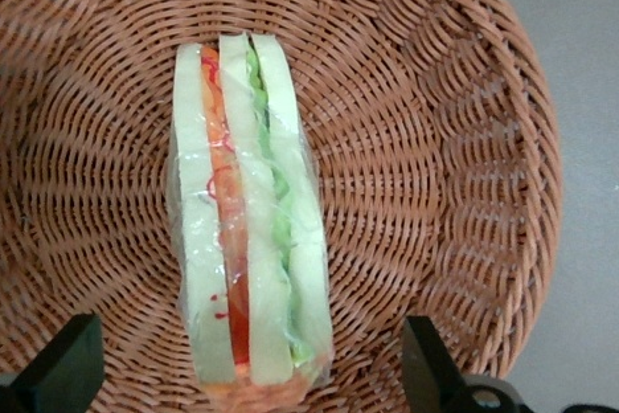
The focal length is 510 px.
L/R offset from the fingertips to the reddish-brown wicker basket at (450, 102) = right: 8.6cm
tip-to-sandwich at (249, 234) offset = left: 0.3cm, up: 2.7cm and forward: 1.2cm
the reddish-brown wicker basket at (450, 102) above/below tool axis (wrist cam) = up: 6.6cm
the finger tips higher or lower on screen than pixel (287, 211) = lower
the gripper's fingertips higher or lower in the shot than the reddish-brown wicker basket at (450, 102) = lower
